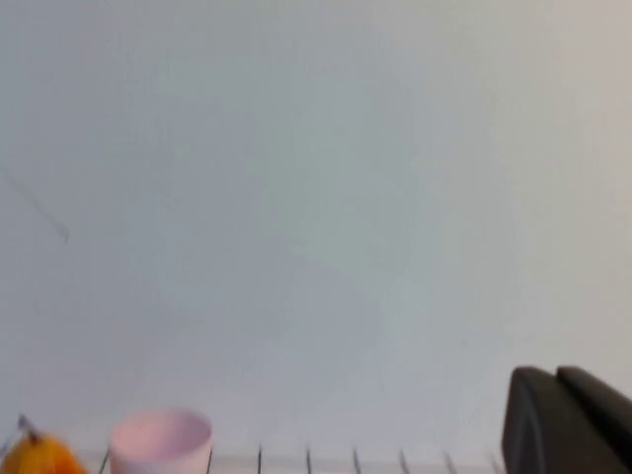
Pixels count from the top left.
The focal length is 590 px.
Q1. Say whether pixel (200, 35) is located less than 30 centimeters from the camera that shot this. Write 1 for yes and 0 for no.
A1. 0

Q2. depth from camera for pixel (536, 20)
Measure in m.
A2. 0.50

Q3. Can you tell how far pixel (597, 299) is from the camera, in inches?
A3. 22

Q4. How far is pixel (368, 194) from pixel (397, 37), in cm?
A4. 13

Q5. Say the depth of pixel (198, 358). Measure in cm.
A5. 53

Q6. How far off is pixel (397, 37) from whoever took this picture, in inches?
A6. 19

